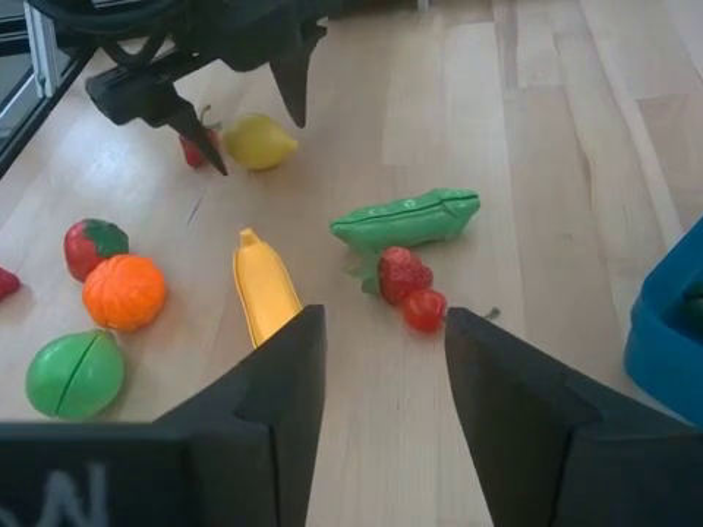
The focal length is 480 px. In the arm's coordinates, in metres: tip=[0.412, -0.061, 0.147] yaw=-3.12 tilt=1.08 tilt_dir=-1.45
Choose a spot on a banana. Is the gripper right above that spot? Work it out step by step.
Banana: at (262, 280)
Going straight down, the gripper lands at: (420, 511)
Gap right in the image ≈ -0.078 m
Gap up in the image ≈ 0.121 m
Image right, in the arm's axes = (cos(yaw), sin(yaw)) = (cos(-3.12), sin(-3.12)) = (-1.000, -0.022)
Image up, in the arm's axes = (-sin(yaw), cos(yaw)) = (0.022, -1.000)
Move = gap right × image right + gap up × image up = -0.078 × (-1.000, -0.022) + 0.121 × (0.022, -1.000) = (0.081, -0.119) m
Target = tip + move = (0.412, -0.061) + (0.081, -0.119) = (0.493, -0.180) m
Distance to move = √(0.081² + (-0.119)²) = 0.144 m
Lined up (within 0.02 m)? 0.144 ≥ 0.02, so no
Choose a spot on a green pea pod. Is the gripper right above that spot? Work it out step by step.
Green pea pod: at (409, 221)
Going straight down, the gripper lands at: (420, 511)
Gap right in the image ≈ 0.012 m (measured in the arm's xy plane; from this camera angle, the point appears left of the landing spot)
Gap up in the image ≈ 0.157 m
Image right, in the arm's axes = (cos(yaw), sin(yaw)) = (cos(-3.12), sin(-3.12)) = (-1.000, -0.022)
Image up, in the arm's axes = (-sin(yaw), cos(yaw)) = (0.022, -1.000)
Move = gap right × image right + gap up × image up = 0.012 × (-1.000, -0.022) + 0.157 × (0.022, -1.000) = (-0.009, -0.157) m
Target = tip + move = (0.412, -0.061) + (-0.009, -0.157) = (0.403, -0.218) m
Distance to move = √((-0.009)² + (-0.157)²) = 0.157 m
Lined up (within 0.02 m)? 0.157 ≥ 0.02, so no
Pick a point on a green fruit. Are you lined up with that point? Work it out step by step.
Green fruit: at (78, 366)
Going straight down, the gripper lands at: (420, 511)
Gap right in the image ≈ -0.178 m
Gap up in the image ≈ 0.070 m
Image right, in the arm's axes = (cos(yaw), sin(yaw)) = (cos(-3.12), sin(-3.12)) = (-1.000, -0.022)
Image up, in the arm's axes = (-sin(yaw), cos(yaw)) = (0.022, -1.000)
Move = gap right × image right + gap up × image up = -0.178 × (-1.000, -0.022) + 0.070 × (0.022, -1.000) = (0.180, -0.066) m
Target = tip + move = (0.412, -0.061) + (0.180, -0.066) = (0.592, -0.127) m
Distance to move = √(0.180² + (-0.066)²) = 0.192 m
Lined up (within 0.02 m)? 0.192 ≥ 0.02, so no
